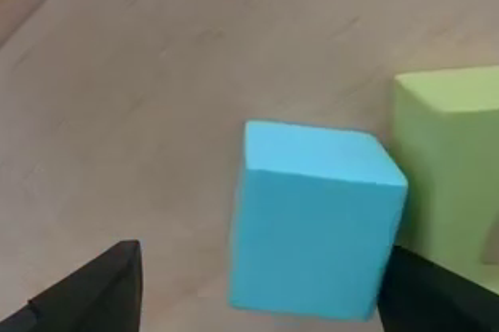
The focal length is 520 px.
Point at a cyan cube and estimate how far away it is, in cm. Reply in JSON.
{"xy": [316, 221], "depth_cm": 9.4}
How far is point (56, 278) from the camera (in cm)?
13.9
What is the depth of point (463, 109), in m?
0.090
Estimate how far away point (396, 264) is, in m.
0.096
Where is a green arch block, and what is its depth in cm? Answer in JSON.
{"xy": [496, 150], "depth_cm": 9.2}
